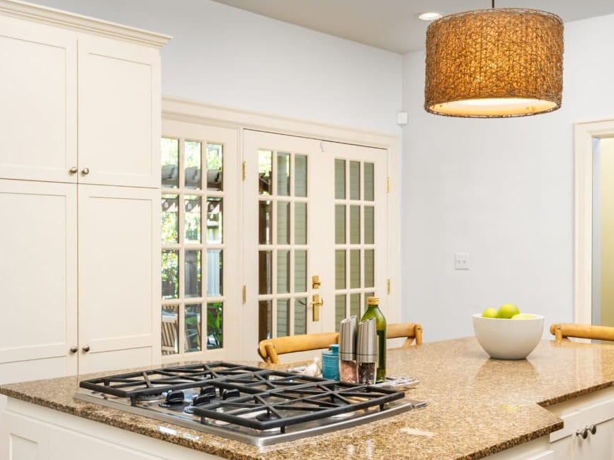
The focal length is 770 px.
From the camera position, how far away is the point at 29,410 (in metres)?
2.03

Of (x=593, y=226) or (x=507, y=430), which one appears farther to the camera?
(x=593, y=226)

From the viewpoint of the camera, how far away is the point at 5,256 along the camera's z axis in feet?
10.3

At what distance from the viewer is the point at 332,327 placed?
5.19m

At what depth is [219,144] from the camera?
4507 mm

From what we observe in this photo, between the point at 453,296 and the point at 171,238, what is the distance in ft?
7.20

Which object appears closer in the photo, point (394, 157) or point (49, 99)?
point (49, 99)

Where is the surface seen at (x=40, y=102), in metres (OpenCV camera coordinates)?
(-1.13, -0.54, 3.26)

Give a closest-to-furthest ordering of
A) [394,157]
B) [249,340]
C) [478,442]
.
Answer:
[478,442], [249,340], [394,157]

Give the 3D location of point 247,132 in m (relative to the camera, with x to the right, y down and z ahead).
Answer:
(-0.36, -0.59, 4.67)

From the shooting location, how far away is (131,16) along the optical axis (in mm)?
4071

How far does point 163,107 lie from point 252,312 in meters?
1.34

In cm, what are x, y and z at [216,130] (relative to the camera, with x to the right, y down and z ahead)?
(-53, -58, 449)

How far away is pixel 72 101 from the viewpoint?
3.36 m

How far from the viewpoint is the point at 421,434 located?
62.3 inches

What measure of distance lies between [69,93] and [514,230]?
3.07 m

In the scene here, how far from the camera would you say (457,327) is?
5.37 meters

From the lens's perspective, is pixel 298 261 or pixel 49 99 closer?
pixel 49 99

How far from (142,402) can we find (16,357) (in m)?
1.58

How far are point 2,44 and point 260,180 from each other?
6.34ft

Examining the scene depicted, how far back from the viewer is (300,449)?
1.45 m

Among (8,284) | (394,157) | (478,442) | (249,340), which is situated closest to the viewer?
(478,442)

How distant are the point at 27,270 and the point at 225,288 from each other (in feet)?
4.88
